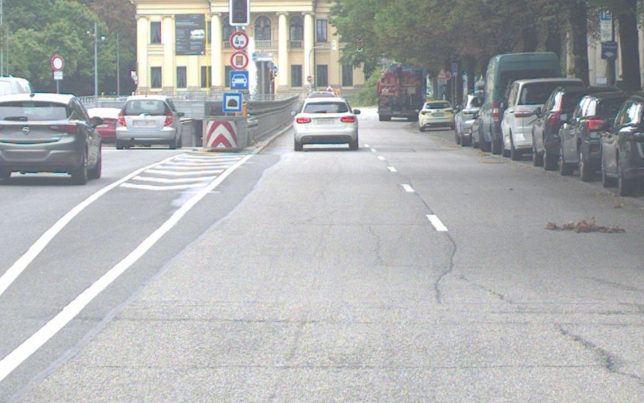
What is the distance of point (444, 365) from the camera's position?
494 inches

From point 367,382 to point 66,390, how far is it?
1532 mm

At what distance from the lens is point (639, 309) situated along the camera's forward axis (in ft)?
51.5

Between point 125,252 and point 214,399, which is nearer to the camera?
point 214,399

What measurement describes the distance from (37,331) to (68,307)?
1511 millimetres

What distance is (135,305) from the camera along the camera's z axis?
50.9ft

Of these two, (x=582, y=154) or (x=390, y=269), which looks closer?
(x=390, y=269)

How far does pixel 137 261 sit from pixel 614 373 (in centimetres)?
791

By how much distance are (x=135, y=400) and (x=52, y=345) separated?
7.50 ft

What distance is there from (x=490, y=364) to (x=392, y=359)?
1.84 ft

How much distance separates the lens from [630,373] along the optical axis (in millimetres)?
12254

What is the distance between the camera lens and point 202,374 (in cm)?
1195

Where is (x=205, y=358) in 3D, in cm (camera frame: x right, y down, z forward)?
(-65, 87, 1264)

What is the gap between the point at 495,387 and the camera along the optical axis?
11518mm

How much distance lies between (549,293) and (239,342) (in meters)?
4.08

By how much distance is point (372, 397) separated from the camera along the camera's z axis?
1119 centimetres

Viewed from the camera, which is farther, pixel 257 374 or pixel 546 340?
pixel 546 340

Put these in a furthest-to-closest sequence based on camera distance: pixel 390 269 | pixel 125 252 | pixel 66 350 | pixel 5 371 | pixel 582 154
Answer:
pixel 582 154 → pixel 125 252 → pixel 390 269 → pixel 66 350 → pixel 5 371

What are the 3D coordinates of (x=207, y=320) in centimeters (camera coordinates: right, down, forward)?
(-75, 77, 1477)

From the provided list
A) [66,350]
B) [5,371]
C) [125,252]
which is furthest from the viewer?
[125,252]

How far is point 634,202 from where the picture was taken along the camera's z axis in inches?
1159

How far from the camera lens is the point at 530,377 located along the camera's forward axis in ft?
39.3

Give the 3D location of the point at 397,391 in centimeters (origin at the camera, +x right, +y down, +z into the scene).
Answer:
(38, 95, 1138)
